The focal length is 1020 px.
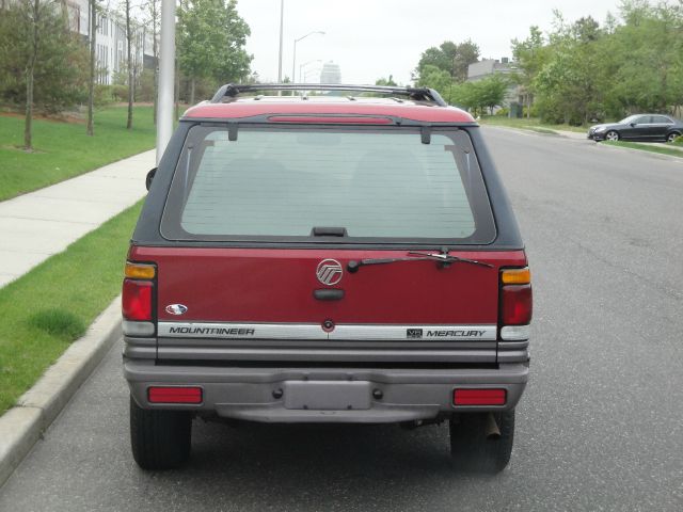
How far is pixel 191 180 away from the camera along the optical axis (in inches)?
167

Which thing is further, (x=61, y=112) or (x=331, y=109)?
(x=61, y=112)

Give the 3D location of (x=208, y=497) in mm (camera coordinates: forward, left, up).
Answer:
(4508, 588, -1069)

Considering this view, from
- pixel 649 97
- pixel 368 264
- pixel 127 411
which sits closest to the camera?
pixel 368 264

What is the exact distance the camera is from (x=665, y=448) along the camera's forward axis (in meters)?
5.31

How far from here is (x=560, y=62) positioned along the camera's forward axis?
261 feet

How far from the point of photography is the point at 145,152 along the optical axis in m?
27.7

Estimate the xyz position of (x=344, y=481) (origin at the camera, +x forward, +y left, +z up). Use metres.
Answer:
(4.75, -0.01, -1.05)

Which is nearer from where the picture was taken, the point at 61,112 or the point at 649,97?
the point at 61,112

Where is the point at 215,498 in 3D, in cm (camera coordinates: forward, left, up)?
(450, 56, -107)

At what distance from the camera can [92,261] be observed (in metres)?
9.81

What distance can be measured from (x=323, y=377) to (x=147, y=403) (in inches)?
28.4

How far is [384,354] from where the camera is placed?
412 cm

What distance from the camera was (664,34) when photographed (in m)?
62.0

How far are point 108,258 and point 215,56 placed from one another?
154 feet

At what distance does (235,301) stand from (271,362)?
29 centimetres

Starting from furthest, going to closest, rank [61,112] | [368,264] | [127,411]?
[61,112], [127,411], [368,264]

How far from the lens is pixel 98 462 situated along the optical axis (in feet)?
16.2

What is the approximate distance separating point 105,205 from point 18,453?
10176mm

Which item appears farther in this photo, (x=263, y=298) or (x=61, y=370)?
(x=61, y=370)

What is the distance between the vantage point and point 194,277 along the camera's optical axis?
4.07 metres

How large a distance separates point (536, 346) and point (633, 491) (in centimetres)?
293

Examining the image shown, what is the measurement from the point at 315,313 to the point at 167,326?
23.7 inches
